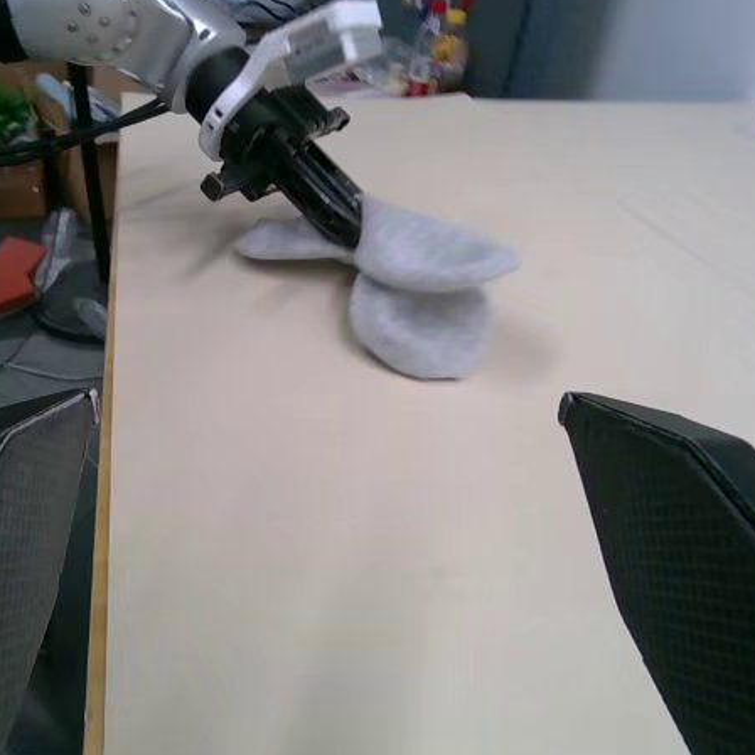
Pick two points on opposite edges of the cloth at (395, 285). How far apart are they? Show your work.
True size ≈ 14.6 cm
Edge pixels: (253, 229), (490, 324)
Size in pixels = √((490 - 253)² + (324 - 229)²) = 255 px
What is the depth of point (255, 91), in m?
0.340
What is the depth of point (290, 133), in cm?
34.2
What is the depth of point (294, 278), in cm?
37.5
